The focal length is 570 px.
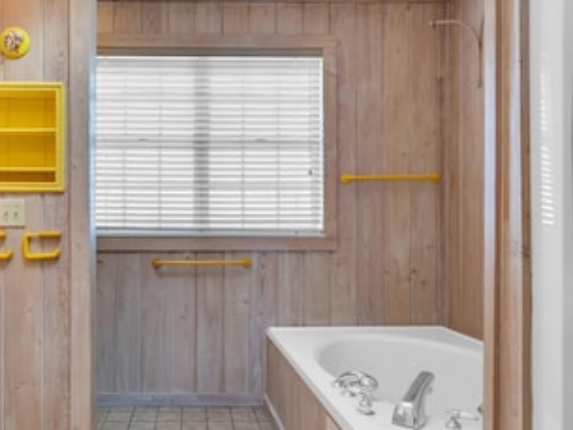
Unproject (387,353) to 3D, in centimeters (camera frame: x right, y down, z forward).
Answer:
(54, 77, 325)

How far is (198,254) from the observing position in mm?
3485

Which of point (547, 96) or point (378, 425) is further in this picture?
point (378, 425)

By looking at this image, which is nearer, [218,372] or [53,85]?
[53,85]

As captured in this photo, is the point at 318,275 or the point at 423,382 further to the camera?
the point at 318,275

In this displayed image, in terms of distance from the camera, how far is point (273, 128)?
3.60 m

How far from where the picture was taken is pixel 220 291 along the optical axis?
11.5 ft

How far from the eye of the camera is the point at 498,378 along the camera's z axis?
152cm

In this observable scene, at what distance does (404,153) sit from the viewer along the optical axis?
368 cm

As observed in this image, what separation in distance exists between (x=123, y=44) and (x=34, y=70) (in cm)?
109

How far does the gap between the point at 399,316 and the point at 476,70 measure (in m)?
1.47

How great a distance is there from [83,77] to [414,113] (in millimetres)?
2081

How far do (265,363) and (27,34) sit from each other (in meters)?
2.23

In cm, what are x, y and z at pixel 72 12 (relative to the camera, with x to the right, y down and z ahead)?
(-93, -88, 242)

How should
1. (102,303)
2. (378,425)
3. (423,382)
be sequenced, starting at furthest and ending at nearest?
1. (102,303)
2. (423,382)
3. (378,425)

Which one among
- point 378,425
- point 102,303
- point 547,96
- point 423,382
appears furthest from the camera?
point 102,303

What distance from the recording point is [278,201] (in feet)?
11.8

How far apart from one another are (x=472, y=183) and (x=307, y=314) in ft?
3.93

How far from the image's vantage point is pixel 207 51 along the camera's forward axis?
3.51 meters

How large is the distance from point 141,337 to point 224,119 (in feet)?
4.71

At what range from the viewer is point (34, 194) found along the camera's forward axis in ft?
7.80

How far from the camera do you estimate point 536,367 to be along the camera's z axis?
54.9 inches

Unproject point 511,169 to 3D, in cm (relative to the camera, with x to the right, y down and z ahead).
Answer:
(53, -10, 148)
